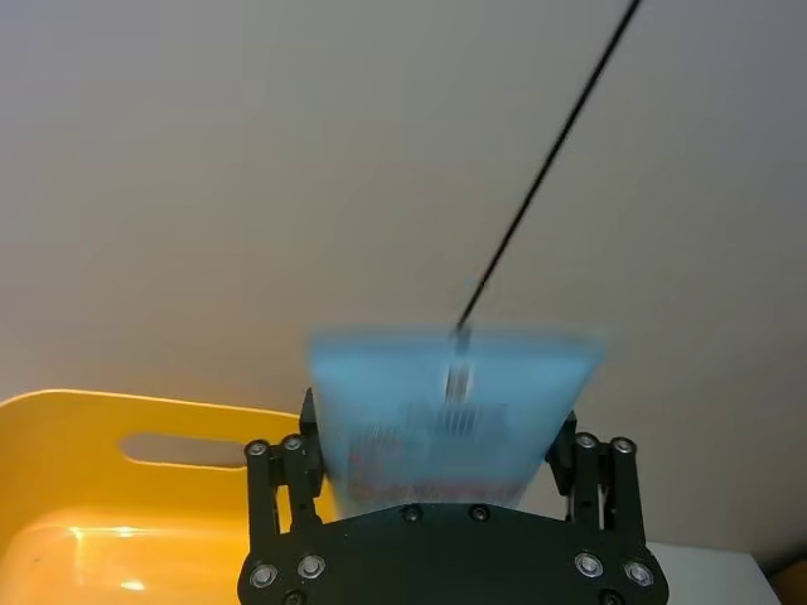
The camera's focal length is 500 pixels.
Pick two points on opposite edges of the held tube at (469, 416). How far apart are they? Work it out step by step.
Physical size ≈ 7.0 cm
Opposite edges: (318, 424), (569, 412)
Size in the image = √((569 − 318)² + (424 − 412)²) = 251 px
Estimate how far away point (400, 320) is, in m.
0.29
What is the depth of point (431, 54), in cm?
19.9
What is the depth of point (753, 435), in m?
0.38
